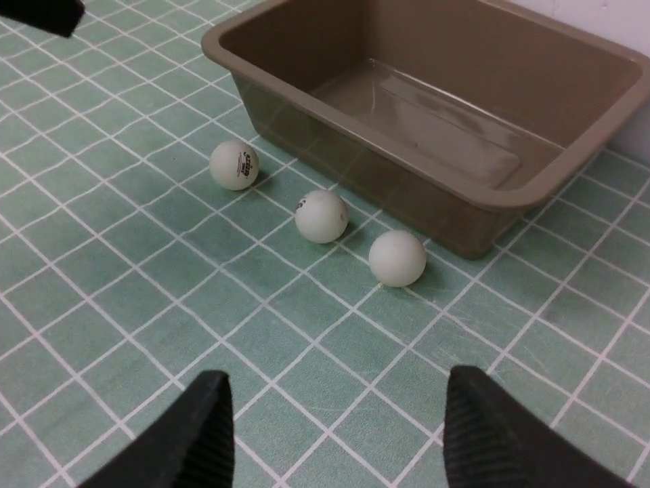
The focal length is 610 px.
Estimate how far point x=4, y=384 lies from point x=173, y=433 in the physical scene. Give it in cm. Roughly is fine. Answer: 35 cm
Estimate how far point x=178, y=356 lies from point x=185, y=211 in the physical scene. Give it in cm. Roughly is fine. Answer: 14 cm
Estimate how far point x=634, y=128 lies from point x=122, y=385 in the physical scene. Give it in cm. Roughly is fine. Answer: 46 cm
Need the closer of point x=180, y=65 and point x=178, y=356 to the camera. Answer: Point x=178, y=356
